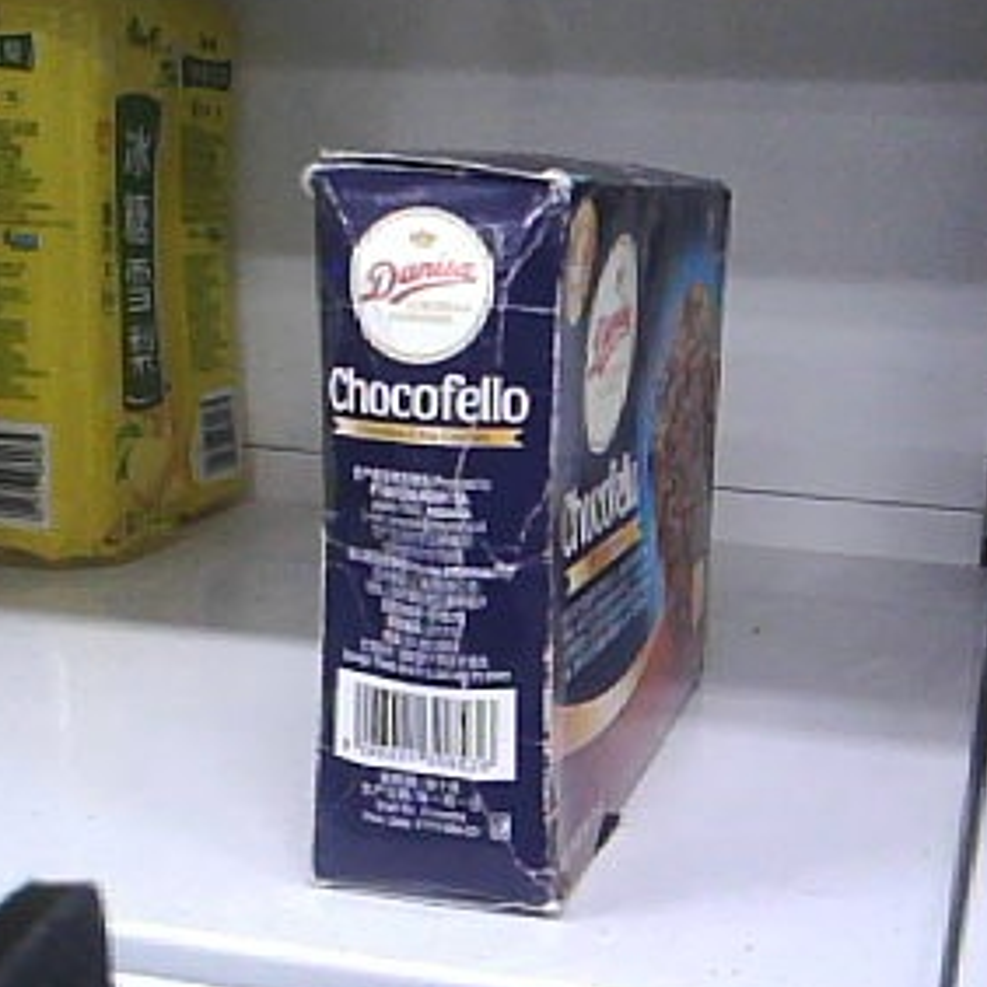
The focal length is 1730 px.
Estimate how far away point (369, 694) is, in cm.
28.3
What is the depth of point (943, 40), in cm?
54.2
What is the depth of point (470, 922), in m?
0.284
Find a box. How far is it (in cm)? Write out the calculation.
Location: (519, 306)
Endpoints: (518, 155), (518, 908)
Size in pixels = 908 - 155 = 753 px
Real size ≈ 12.1 cm
Depth = focal length × real size / size in pixels = 1730 × 12.1 / 753 = 27.8 cm
